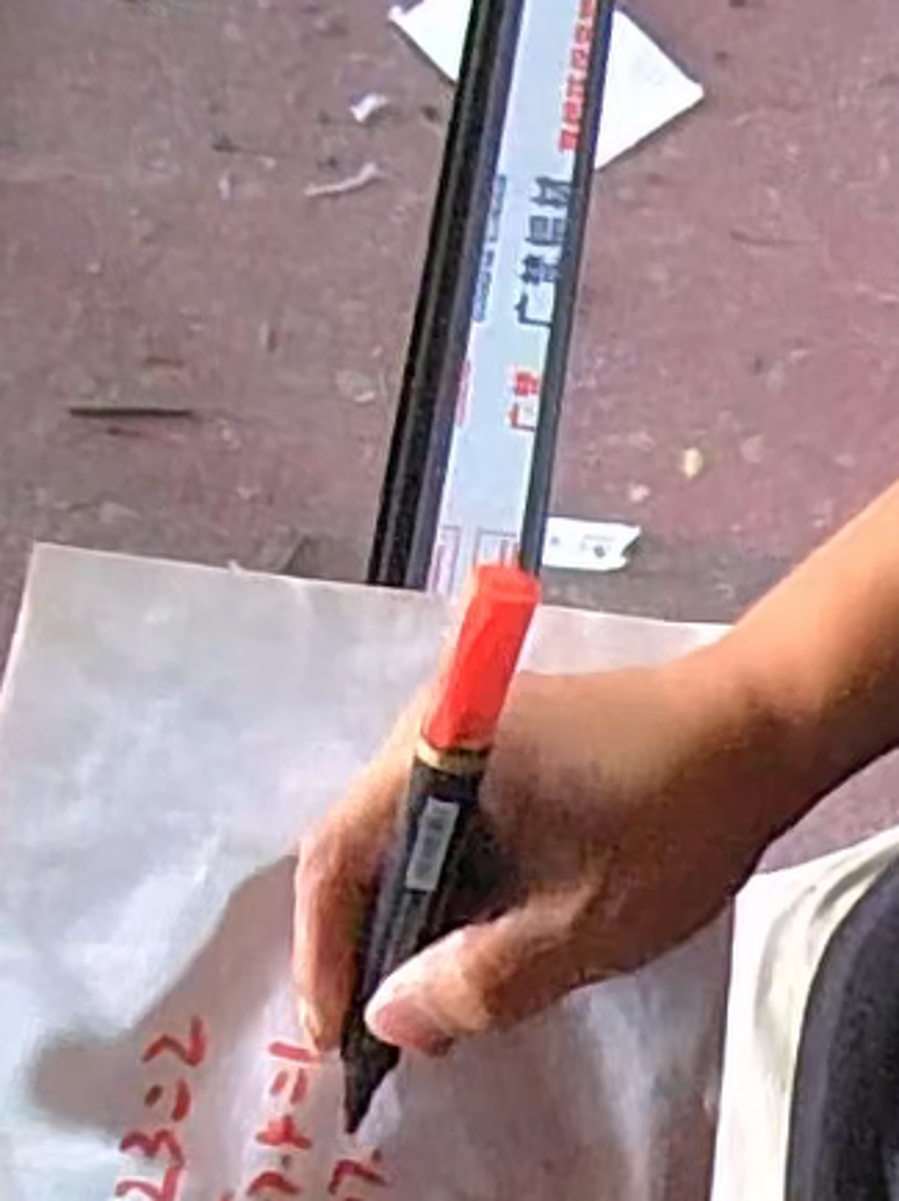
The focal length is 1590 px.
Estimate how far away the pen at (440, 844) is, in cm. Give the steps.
Edges: (515, 564), (347, 1123)
Real span parallel to the image plane: about 13.1 cm
Span in pixels = sqrt((515 - 347)^2 + (1123 - 564)^2) = 584 px
Depth = focal length * real span / span in pixels = 1590 * 13.1 / 584 = 35.7 cm
